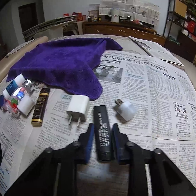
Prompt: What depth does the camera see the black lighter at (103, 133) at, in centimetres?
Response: 11.3 cm.

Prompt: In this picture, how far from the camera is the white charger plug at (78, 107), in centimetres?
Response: 12.2 cm.

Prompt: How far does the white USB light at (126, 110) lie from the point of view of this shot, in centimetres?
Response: 12.2 cm.

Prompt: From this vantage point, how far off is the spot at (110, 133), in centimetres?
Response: 11.4 cm.

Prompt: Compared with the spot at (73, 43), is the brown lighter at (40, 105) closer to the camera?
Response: Yes.

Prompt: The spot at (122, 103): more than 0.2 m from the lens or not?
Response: No.

